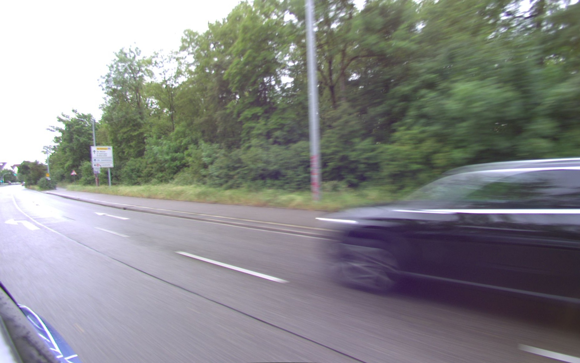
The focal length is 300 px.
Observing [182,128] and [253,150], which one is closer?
[253,150]

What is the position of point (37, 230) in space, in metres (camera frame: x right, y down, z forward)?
(-8.41, 1.64, 10.20)

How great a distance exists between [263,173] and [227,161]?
319 cm

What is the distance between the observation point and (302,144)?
15627 millimetres

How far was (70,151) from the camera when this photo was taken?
6795cm

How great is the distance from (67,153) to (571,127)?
300 feet

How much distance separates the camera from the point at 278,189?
50.9ft

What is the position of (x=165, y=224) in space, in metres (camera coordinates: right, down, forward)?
(-4.17, 1.51, 10.52)

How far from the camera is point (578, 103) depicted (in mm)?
9623

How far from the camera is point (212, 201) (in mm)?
16382

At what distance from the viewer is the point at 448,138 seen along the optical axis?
1083cm

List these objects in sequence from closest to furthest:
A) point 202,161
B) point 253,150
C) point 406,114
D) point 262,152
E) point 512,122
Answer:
point 512,122 < point 406,114 < point 262,152 < point 253,150 < point 202,161

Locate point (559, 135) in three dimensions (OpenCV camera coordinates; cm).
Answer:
(889, -143, 976)

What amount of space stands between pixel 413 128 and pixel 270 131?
9.29m

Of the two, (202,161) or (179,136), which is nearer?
(202,161)

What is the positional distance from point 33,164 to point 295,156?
8922 centimetres

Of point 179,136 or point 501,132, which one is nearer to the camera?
point 501,132

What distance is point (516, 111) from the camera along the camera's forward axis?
897 centimetres

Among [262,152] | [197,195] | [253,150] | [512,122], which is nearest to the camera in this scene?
[512,122]

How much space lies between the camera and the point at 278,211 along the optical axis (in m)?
11.9

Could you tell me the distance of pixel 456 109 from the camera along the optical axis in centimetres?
1086

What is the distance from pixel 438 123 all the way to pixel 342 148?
4057 mm

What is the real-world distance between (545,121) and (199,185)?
57.0 feet
